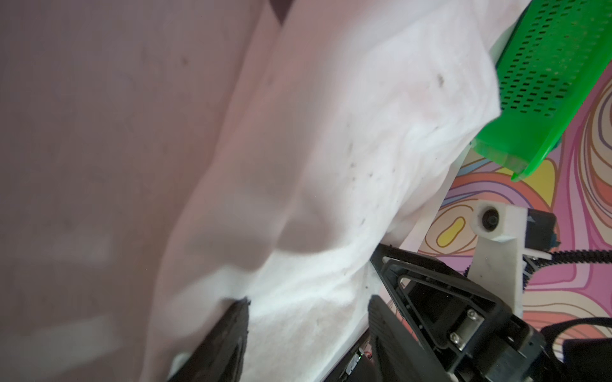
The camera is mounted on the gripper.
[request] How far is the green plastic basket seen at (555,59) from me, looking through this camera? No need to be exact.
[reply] 0.26 m
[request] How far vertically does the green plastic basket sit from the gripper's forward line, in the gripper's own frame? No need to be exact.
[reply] Up: 0.10 m
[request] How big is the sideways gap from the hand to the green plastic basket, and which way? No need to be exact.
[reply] Right: 0.31 m
